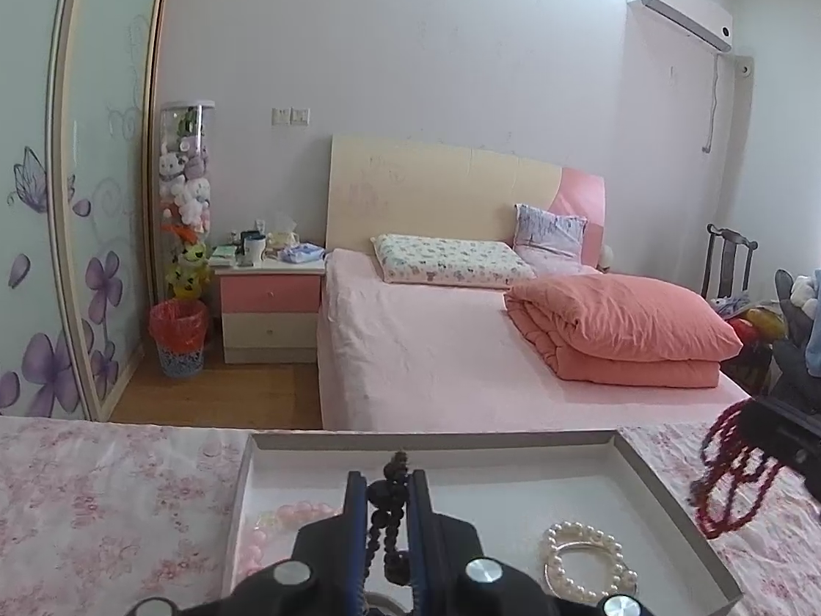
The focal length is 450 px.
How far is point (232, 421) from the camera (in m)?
1.612
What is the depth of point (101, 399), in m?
1.478
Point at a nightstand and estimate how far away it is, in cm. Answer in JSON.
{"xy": [271, 299], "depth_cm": 185.6}
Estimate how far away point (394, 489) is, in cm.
12.1
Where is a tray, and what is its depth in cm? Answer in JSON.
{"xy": [512, 484], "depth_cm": 35.4}
